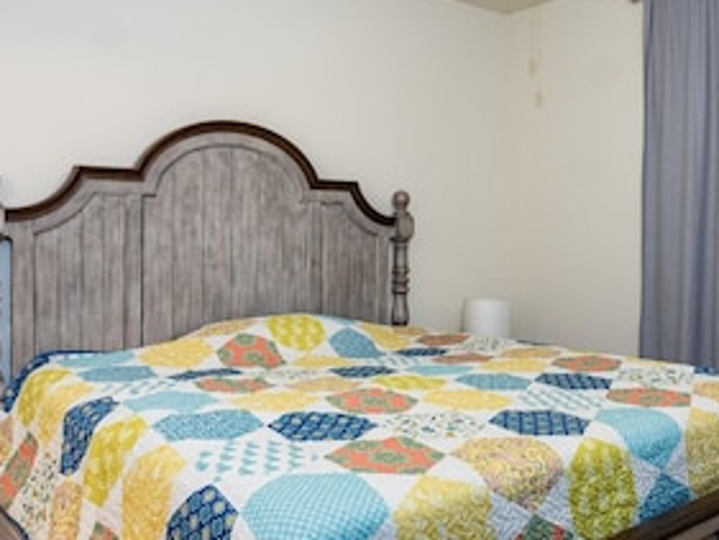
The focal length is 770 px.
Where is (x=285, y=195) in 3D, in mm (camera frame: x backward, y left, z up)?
(-3502, 316, 336)

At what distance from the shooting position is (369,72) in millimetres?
3891

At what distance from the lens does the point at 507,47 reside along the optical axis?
14.7 feet

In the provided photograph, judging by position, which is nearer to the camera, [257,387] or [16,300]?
[257,387]

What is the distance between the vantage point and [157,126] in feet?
10.8

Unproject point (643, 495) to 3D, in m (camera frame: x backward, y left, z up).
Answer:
(-1.84, -0.70, -0.55)

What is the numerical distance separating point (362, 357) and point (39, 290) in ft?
3.96

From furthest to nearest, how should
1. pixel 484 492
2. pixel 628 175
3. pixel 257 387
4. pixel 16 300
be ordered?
1. pixel 628 175
2. pixel 16 300
3. pixel 257 387
4. pixel 484 492

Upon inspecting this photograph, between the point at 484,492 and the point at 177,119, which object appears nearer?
the point at 484,492

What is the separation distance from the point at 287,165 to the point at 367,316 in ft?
2.72

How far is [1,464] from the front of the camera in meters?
2.62

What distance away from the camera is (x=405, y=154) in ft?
13.3

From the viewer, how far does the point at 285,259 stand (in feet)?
11.5

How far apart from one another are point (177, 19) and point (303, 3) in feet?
2.07

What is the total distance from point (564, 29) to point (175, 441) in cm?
327

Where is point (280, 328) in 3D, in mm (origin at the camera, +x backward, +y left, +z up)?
(-3126, 300, -229)

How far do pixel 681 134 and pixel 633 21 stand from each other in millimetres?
687

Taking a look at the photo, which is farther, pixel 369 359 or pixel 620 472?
pixel 369 359

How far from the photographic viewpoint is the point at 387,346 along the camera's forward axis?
3.25 m

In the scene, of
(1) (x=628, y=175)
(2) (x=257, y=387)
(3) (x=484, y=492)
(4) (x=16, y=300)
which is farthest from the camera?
(1) (x=628, y=175)

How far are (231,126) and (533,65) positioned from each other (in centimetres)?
191

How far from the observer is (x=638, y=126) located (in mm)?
3728

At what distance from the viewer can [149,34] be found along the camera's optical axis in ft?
10.6
